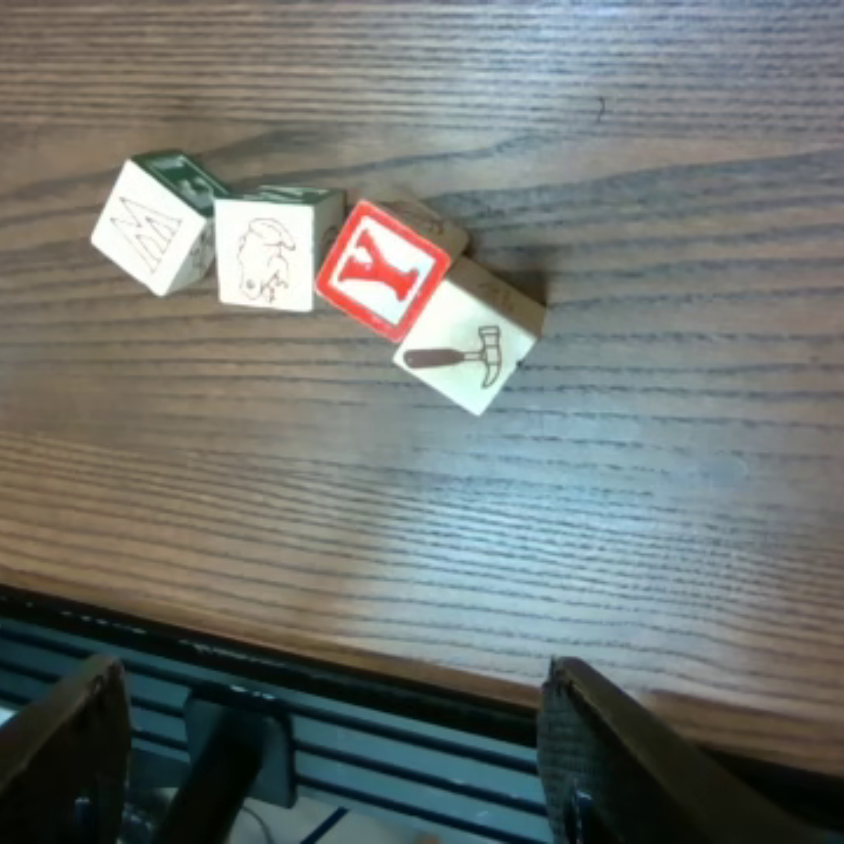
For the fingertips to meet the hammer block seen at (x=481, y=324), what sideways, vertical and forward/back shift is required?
Shift 1.6 inches right, 0.4 inches up and 4.9 inches forward.
